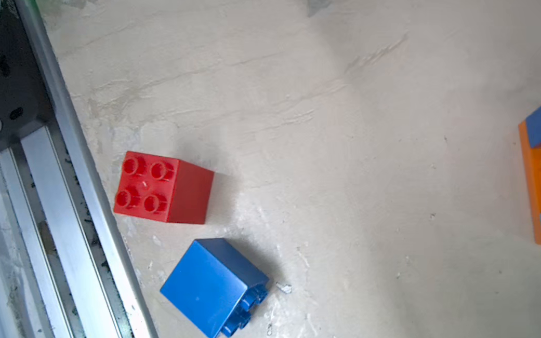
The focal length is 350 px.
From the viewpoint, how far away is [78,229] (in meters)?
0.26

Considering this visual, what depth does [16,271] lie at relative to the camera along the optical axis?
0.861 feet

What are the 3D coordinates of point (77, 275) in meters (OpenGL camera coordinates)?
(-0.119, -0.065, -0.251)

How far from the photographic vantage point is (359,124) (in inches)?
8.12

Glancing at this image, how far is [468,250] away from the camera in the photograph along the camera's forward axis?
0.576 feet

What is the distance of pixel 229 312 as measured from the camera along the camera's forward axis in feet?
0.60

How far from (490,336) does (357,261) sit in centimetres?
8.0

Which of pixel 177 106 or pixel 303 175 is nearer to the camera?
pixel 303 175

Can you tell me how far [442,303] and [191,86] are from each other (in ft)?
0.65

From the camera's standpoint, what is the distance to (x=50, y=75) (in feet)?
0.93

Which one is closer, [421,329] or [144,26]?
[421,329]

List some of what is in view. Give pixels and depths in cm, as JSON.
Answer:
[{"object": "metal rail", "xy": [60, 200], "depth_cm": 26.4}, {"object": "loose red brick", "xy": [163, 186], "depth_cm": 19.9}, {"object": "blue brick", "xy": [214, 286], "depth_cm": 18.7}]

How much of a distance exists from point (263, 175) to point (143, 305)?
0.348 feet

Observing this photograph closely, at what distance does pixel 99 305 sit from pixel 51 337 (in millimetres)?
35

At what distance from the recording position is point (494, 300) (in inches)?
6.60

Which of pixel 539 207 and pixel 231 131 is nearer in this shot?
pixel 539 207

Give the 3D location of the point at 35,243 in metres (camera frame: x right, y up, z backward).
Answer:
(-0.150, -0.047, -0.264)

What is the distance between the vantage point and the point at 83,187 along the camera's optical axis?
10.25 inches
